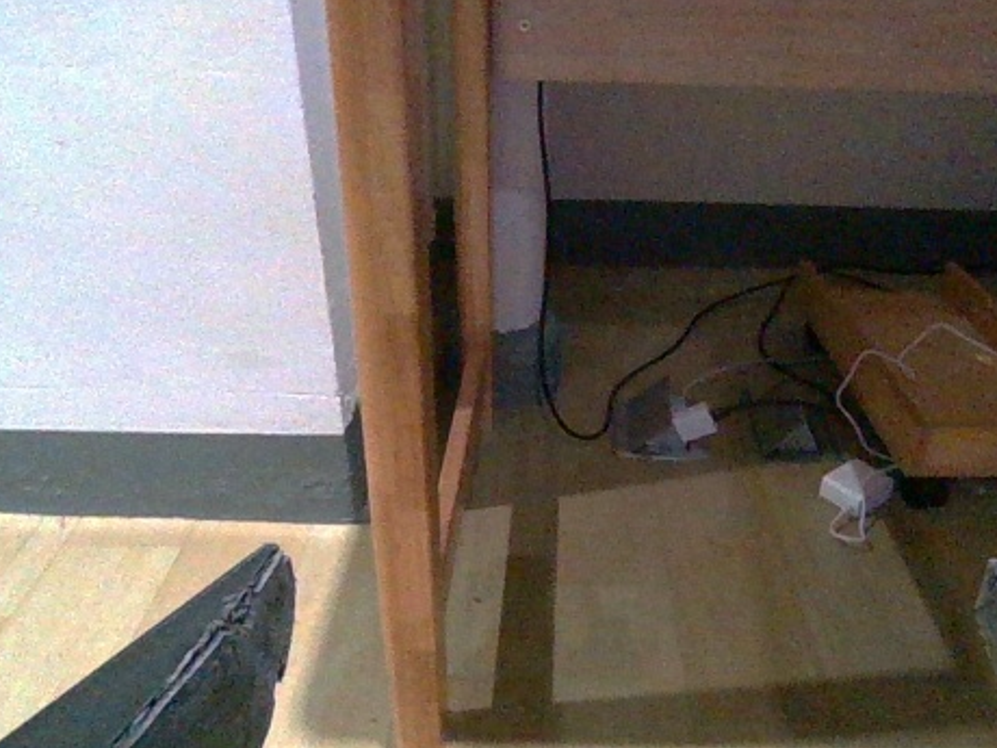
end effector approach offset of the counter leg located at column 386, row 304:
34.7 centimeters
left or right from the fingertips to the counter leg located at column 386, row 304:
left
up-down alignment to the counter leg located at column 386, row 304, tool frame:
11.5 centimeters down
